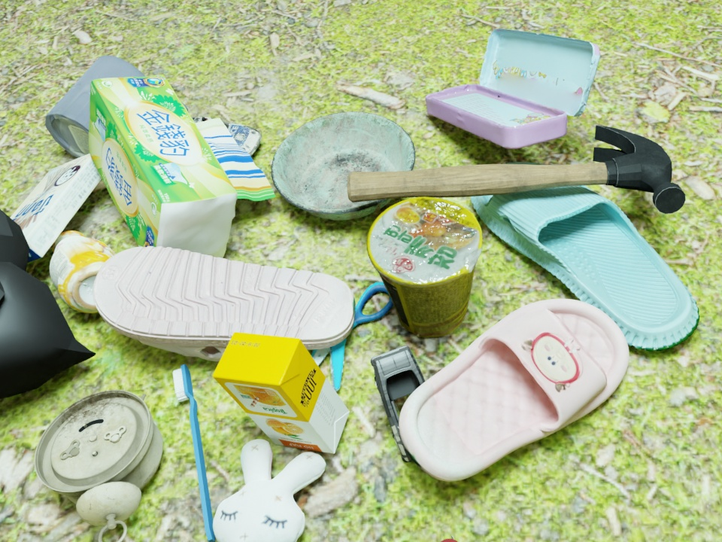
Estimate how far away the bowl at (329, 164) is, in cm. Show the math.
Edges: (271, 165), (414, 165)
Actual size: about 15.8 cm
Size in the image = 414 - 271 = 143 px
Focal length: about 690 px
Distance = focal length * actual size / size in the image = 690 * 15.8 / 143 = 76.2 cm
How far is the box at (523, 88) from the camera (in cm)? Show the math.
Edges: (426, 96), (588, 95)
Actual size: about 17.6 cm
Size in the image = sqrt((588 - 426)^2 + (96 - 95)^2) = 162 px
Distance = focal length * actual size / size in the image = 690 * 17.6 / 162 = 75.0 cm
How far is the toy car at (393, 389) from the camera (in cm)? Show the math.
Edges: (379, 355), (414, 461)
Actual size: about 9.3 cm
Size in the image = sqrt((414 - 379)^2 + (461 - 355)^2) = 112 px
Distance = focal length * actual size / size in the image = 690 * 9.3 / 112 = 57.3 cm
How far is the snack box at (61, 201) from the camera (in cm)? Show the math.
Edges: (89, 155), (25, 239)
Actual size: about 11.3 cm
Size in the image = sqrt((89 - 25)^2 + (239 - 155)^2) = 106 px
Distance = focal length * actual size / size in the image = 690 * 11.3 / 106 = 73.6 cm
